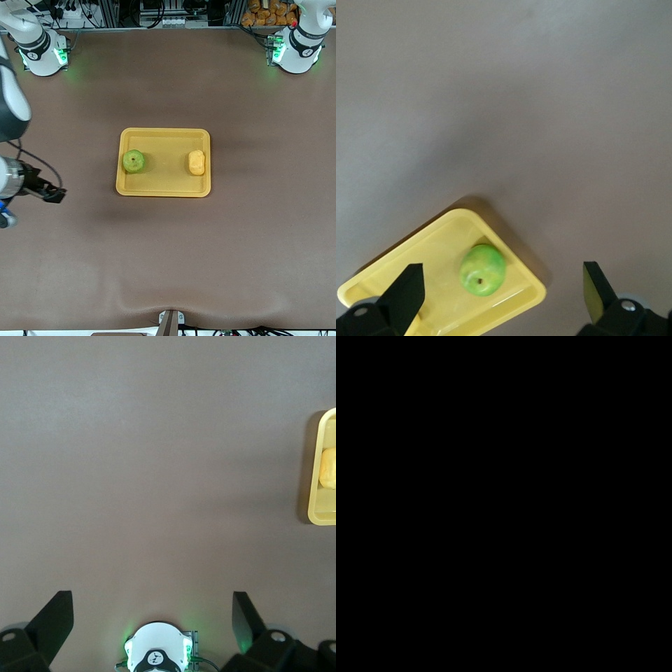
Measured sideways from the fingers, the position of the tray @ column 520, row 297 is 1.2 centimetres to the right.
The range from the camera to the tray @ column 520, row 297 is 55.7 centimetres.
